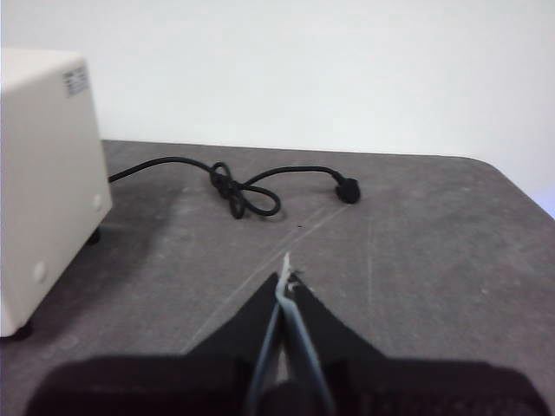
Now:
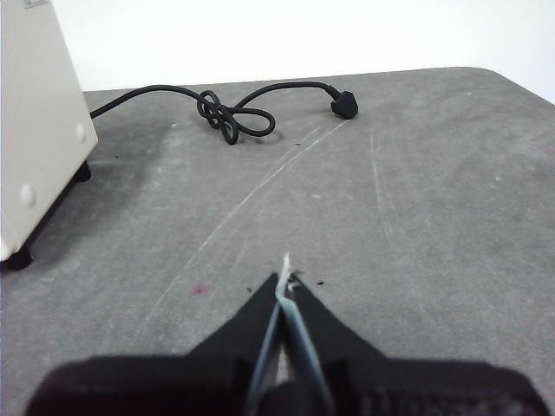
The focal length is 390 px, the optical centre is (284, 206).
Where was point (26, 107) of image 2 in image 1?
[51, 188]
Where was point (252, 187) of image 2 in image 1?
[251, 271]
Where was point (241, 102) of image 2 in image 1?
[250, 180]
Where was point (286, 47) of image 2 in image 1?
[299, 122]
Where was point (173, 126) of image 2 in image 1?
[184, 190]
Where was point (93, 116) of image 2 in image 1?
[110, 181]
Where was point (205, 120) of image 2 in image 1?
[216, 189]
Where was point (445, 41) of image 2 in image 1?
[449, 132]
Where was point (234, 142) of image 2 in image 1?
[240, 217]
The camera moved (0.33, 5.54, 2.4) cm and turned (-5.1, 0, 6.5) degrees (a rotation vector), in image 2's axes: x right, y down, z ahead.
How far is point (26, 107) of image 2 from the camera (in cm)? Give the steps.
Same point in image 1: (51, 188)
Lens distortion: small
With the camera's turn undone = (51, 188) rotated by (5.1, 0, -6.5) degrees = (47, 180)
Shift in y = 180 - 107 = 73 px
Pixels from centre = 180 - 206 = -26 px
Depth = (focal length * move down - pixels from centre * move ahead) / shift = (390 * 5.54 - (-26) * 2.4) / 73 = (2160.6 - (-62.4)) / 73 = 2223 / 73 = 30.5 cm
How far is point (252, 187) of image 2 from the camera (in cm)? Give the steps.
Same point in image 1: (251, 271)
Lens distortion: small
With the camera's turn undone = (251, 271) rotated by (5.1, 0, -6.5) degrees = (257, 239)
Shift in y = 239 - 187 = 52 px
Pixels from centre = 239 - 206 = 33 px
Depth = (focal length * move down - pixels from centre * move ahead) / shift = (390 * 5.54 - 33 * 2.4) / 52 = (2160.6 - 79.2) / 52 = 2081.4 / 52 = 40.0 cm
